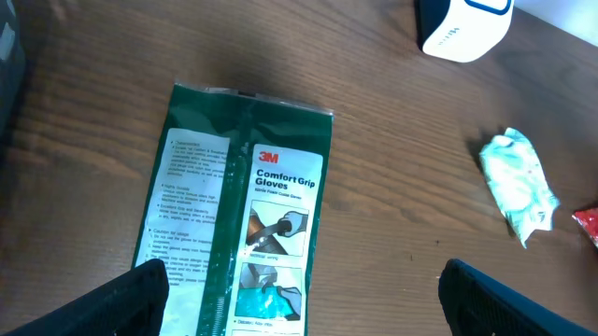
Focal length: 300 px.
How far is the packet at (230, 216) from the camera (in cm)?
23.2
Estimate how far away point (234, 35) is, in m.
0.287
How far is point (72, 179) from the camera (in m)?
0.217
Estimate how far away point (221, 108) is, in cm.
25.1
